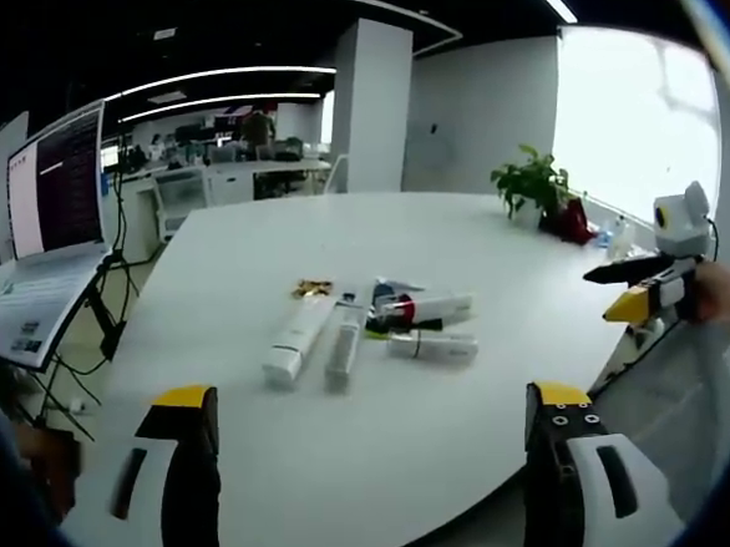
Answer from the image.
Has point <419, 150> got more than 200 cm of space between it and the camera? Answer: Yes
So how far away from us is point <554, 259> in this picture in centimeters? Answer: 67.9
Camera-wise, point <254, 228> or point <528, 368>, which is closer? Answer: point <528, 368>
which one closer to camera, point <487, 275> or point <242, 135>? Answer: point <487, 275>
Quick one: depth of point <419, 333> in centimeters? Answer: 34.1
What is the distance between point <487, 275> and point <419, 150>, measured point to point in centimeters? Answer: 360.6
Can you measure point <254, 228> to point <242, 135> in centimeters? Answer: 407.4
